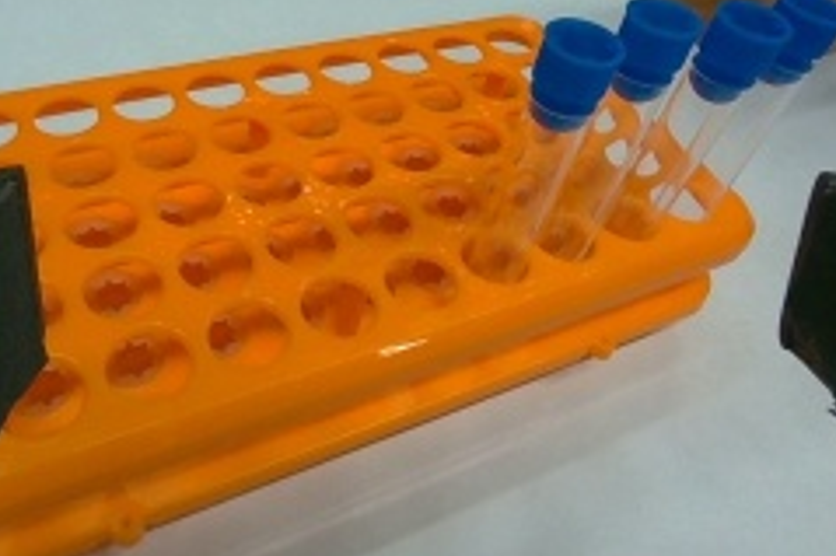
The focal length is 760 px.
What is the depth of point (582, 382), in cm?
22.9
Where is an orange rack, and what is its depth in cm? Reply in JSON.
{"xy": [274, 319], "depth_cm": 17.5}
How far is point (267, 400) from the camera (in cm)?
16.3
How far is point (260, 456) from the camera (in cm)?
17.8
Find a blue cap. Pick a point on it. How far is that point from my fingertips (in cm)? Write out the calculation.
Where the fingertips would meet: pixel (404, 219), depth ≈ 11.4 cm
Blue cap: pixel (578, 57), depth ≈ 15.5 cm
Forward = object depth - fingertip depth = 15.5 - 11.4 = 4.1 cm
Right of the fingertips ≈ 3.9 cm
Down from the fingertips ≈ -3.0 cm
Total distance = √(forward² + right² + down²) = √(4.1² + 3.9² + (-3.0)²) = 6.4 cm
